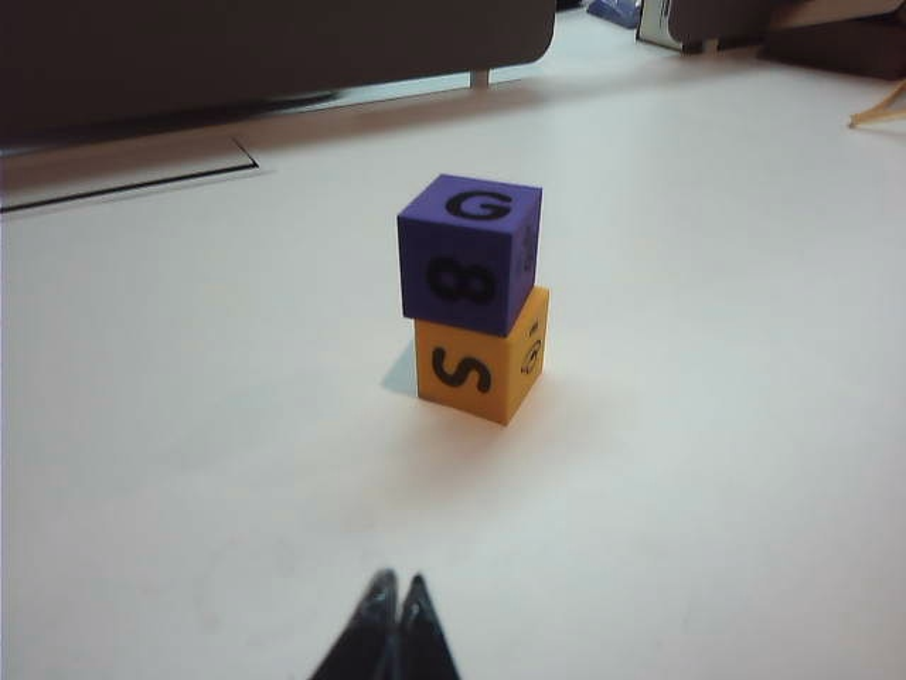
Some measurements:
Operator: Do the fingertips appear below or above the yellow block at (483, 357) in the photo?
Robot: Below
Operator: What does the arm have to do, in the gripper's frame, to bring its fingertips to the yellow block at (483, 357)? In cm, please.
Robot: 1.6 cm right, then 7.1 cm down, then 19.2 cm forward
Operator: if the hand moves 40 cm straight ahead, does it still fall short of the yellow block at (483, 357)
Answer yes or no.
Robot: No
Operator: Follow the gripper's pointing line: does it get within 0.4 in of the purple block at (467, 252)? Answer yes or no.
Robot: No
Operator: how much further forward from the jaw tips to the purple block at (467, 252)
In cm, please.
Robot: 19.0 cm
